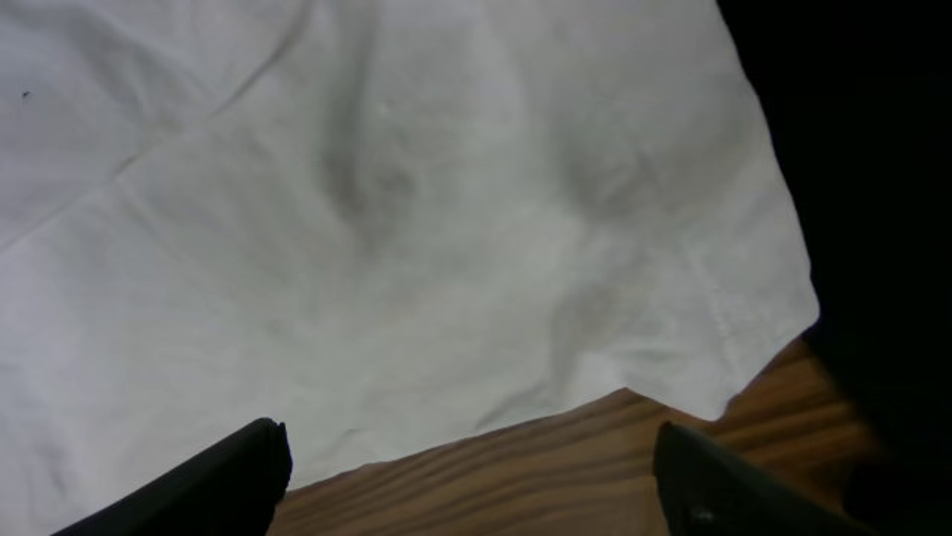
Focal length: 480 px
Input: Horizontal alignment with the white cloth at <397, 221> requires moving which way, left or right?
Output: left
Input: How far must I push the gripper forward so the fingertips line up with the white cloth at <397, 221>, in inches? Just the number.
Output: 2.4
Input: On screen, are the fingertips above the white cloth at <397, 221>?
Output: no
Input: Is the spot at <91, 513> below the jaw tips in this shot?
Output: yes
